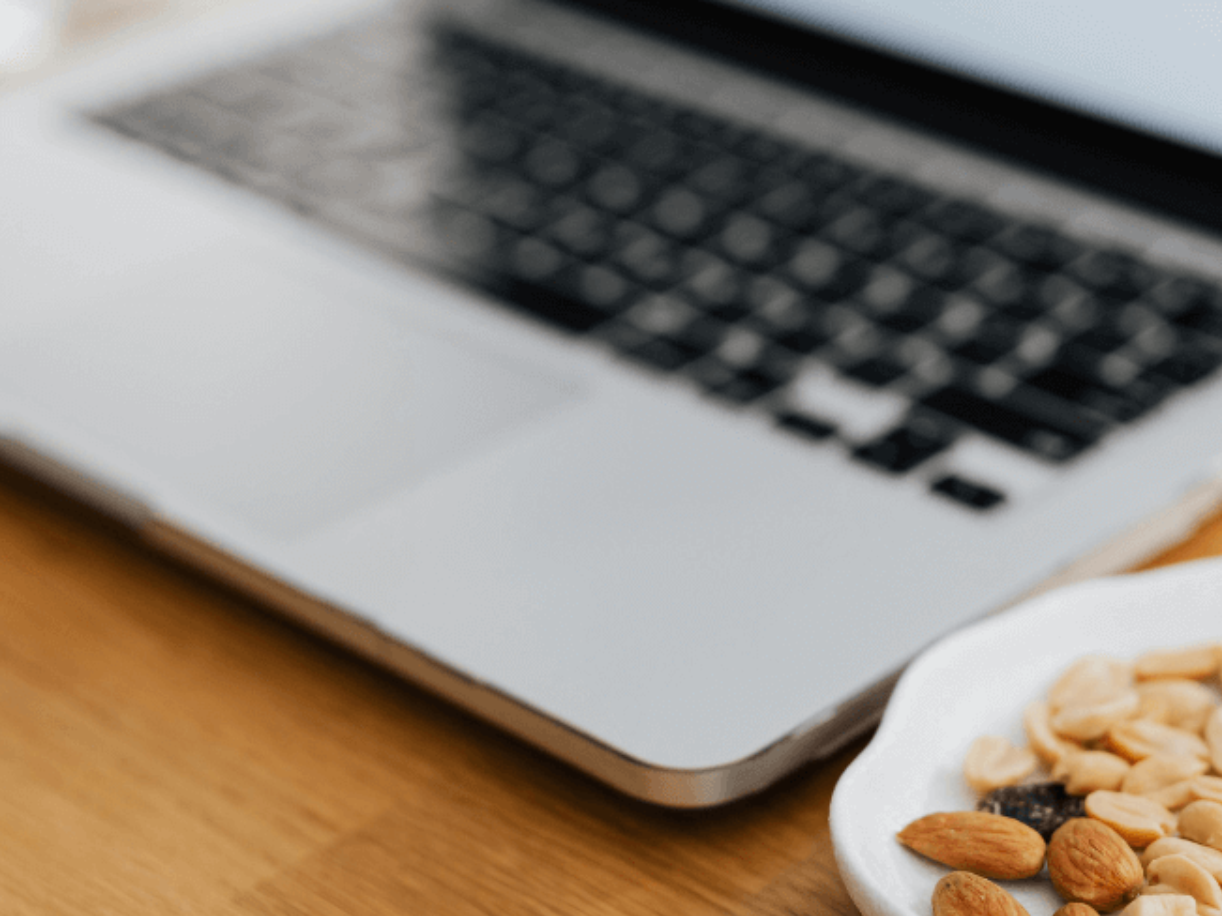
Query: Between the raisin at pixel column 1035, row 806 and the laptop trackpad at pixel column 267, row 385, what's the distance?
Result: I get 19.8 cm.
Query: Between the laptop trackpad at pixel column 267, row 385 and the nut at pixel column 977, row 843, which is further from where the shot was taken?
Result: That's the laptop trackpad.
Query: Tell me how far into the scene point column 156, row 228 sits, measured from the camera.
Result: The depth is 57.3 cm.
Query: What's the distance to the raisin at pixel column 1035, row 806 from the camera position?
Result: It's roughly 38.6 cm from the lens.
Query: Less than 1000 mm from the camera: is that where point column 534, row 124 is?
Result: Yes.
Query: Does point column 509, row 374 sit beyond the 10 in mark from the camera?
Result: Yes.
